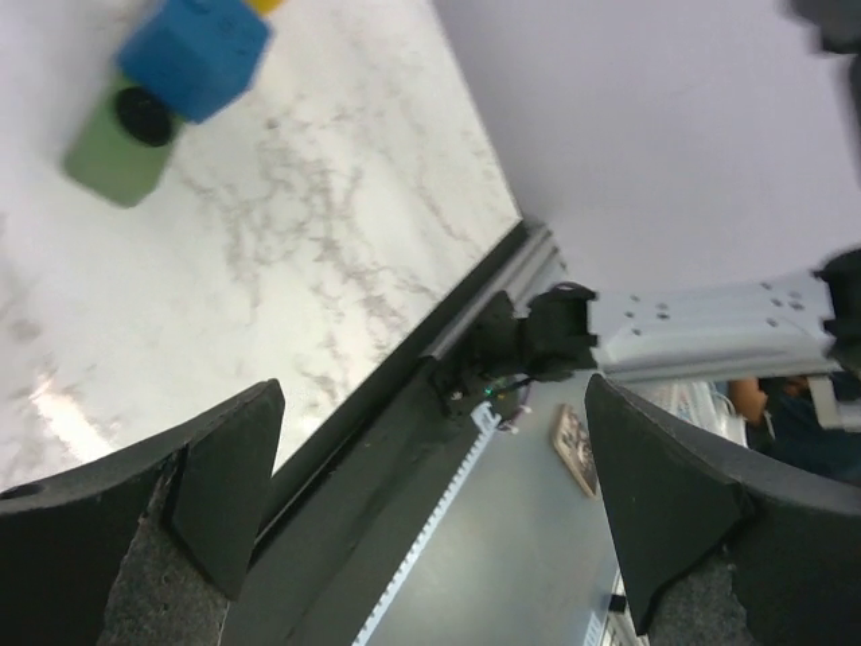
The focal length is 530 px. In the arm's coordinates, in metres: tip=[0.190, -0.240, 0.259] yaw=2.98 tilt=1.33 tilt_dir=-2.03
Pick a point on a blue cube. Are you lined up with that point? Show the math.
Blue cube: at (195, 53)
Going straight down, the gripper lands at: (110, 444)
Error right in the picture: about -0.023 m, ignoring height (the point only appears right of the landing spot because of the viewpoint)
Error up in the picture: about 0.210 m
Picture right, in the arm's axes = (cos(yaw), sin(yaw)) = (cos(2.98), sin(2.98)) = (-0.987, 0.161)
Picture up, in the arm's axes = (-sin(yaw), cos(yaw)) = (-0.161, -0.987)
Move = error right * picture right + error up * picture up = -0.023 * (-0.987, 0.161) + 0.210 * (-0.161, -0.987) = (-0.011, -0.211) m
Target = tip + move = (0.190, -0.240) + (-0.011, -0.211) = (0.179, -0.451) m
Distance to move = sqrt((-0.011)^2 + (-0.211)^2) = 0.211 m
Lined up (within 0.02 m)? 0.211 >= 0.02, so no
